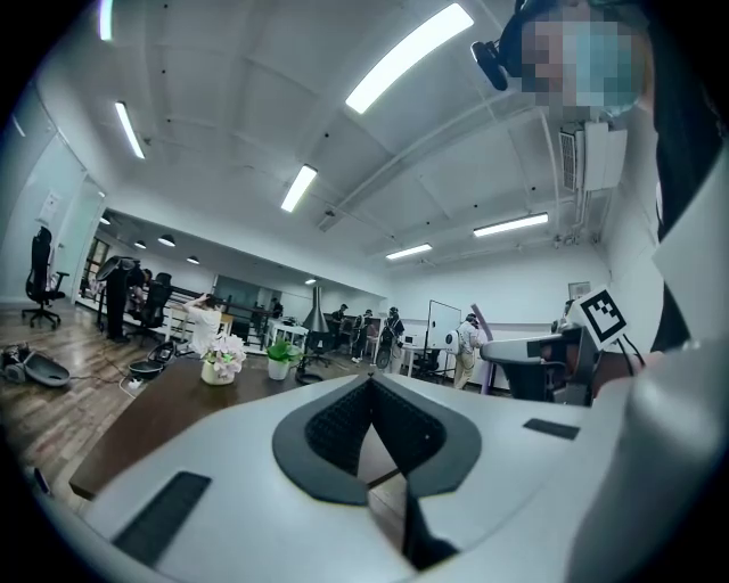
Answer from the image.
Tell me how far it is between the surface at (210, 232) and the surface at (444, 199). 4.77 metres.
Tell me how far it is between the surface at (316, 360) and the surface at (386, 182). 4.03 metres.
Tell me how far it is between the surface at (293, 145) and the surface at (483, 199). 3.41 metres.
